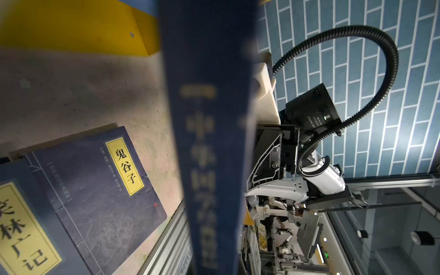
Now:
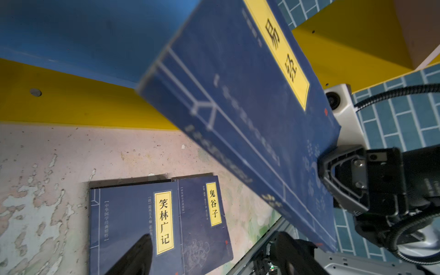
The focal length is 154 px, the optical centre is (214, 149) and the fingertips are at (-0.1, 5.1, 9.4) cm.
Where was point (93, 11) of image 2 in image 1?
out of view
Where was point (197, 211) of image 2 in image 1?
[99, 187]
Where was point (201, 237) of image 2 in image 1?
[117, 215]
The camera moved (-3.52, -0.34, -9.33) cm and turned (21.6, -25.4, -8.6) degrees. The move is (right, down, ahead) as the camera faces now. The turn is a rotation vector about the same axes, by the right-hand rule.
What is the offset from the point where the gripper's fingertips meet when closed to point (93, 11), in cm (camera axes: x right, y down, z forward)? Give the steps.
Match in image 1: out of view, so can't triangulate
Depth ~ 13.7 cm
Right of the camera ~ -10.6 cm
Down from the camera ~ -11.5 cm
From the fingertips = (right, down, depth) - fingertips = (-10.6, -11.5, 13.7) - (-0.1, 5.1, 9.4) = (-10.5, -16.6, 4.3) cm
Would the fingertips close on that exact spot? no
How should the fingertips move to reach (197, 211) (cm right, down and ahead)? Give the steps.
Match in image 1: (99, 187)
Lens distortion: small
Corrected for the turn = (99, 187) rotated by (-21.6, 25.4, 8.6) degrees = (167, 230)
Parallax in x = 167 - 197 = -30 px
Pixels from centre = 167 - 214 = -47 px
Depth = (focal length * move right - pixels from centre * move ahead) / parallax = (154 * (-3.52) - (-47) * (-9.33)) / (-30) = (-542.08 - 438.51) / (-30) = -980.59 / (-30) = 32.7 cm
Right of the camera ~ -3.6 cm
Down from the camera ~ 12.0 cm
From the fingertips = (right, down, depth) - fingertips = (-3.6, 12.0, 32.7) - (-0.1, 5.1, 9.4) = (-3.5, 6.9, 23.3) cm
Would the fingertips close on that exact spot? no
